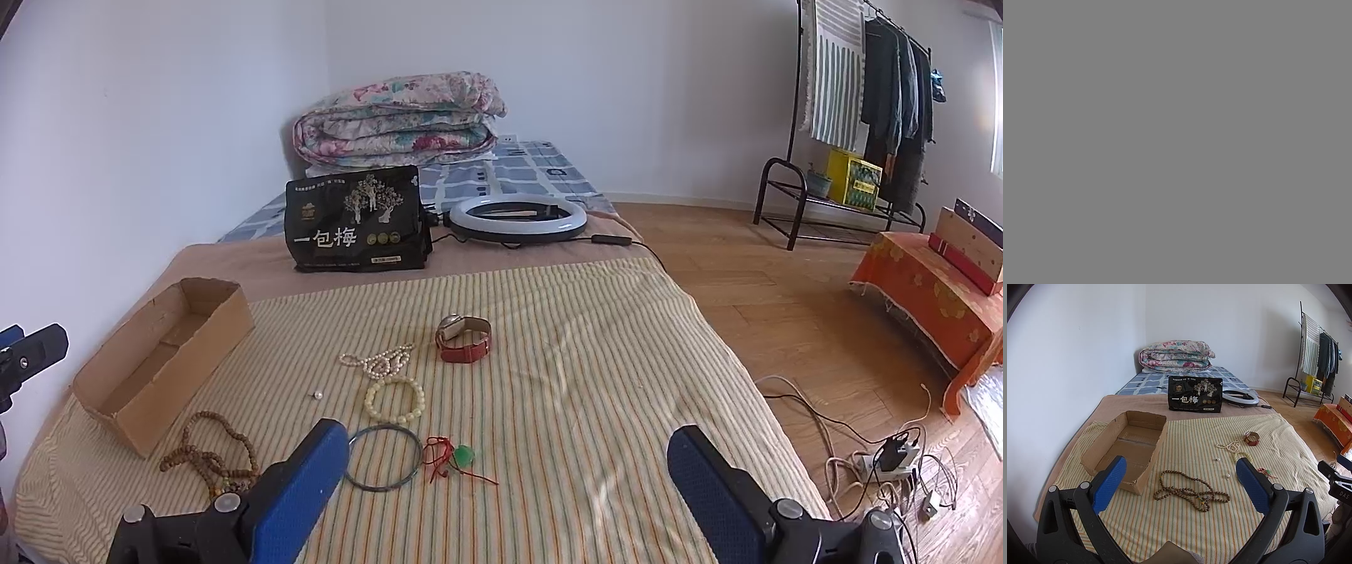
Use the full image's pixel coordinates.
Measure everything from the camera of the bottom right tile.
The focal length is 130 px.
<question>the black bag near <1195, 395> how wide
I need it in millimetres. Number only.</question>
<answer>151</answer>
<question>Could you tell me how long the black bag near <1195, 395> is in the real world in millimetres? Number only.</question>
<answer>235</answer>
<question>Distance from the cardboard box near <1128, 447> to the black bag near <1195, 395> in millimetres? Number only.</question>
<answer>346</answer>
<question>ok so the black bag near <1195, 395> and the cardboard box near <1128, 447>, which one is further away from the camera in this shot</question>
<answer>black bag</answer>
